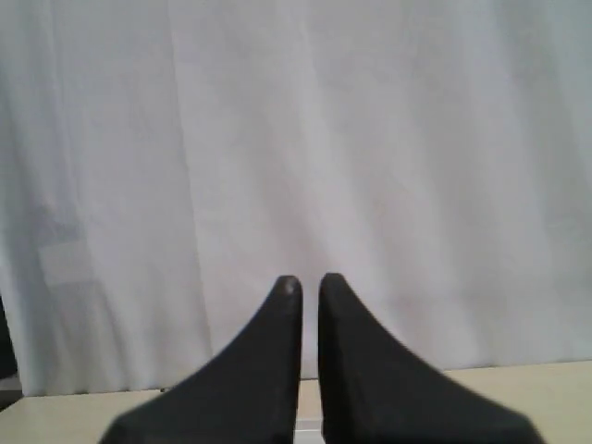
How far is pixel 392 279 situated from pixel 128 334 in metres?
0.496

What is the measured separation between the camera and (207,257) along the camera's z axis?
0.775m

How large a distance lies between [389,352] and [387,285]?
0.646 m

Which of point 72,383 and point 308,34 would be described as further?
point 72,383

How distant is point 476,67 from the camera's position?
613mm

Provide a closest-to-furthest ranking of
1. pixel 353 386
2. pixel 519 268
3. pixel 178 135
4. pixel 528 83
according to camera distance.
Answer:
1. pixel 353 386
2. pixel 528 83
3. pixel 519 268
4. pixel 178 135

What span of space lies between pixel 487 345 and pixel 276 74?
1.683 feet

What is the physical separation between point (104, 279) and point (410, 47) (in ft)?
2.131

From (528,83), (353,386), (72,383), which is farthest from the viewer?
(72,383)

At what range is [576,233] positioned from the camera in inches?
24.47

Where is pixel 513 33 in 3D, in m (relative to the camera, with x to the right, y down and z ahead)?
(0.282, -0.219, 0.594)

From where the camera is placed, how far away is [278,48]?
0.674 metres

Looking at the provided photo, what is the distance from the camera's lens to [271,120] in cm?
69.9

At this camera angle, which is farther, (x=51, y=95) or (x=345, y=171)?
(x=51, y=95)

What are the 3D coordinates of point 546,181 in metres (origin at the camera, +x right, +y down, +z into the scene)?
(0.337, -0.029, 0.619)

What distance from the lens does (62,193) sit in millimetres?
824

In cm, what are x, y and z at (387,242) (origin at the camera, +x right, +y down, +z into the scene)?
(13.9, 6.0, 69.0)

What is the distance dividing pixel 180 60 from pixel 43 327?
22.97 inches

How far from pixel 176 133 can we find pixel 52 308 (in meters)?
0.435

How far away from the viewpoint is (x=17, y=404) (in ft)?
3.026

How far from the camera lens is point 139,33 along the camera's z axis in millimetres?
728

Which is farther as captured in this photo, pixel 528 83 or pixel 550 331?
pixel 550 331

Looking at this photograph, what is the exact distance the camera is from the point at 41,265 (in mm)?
865
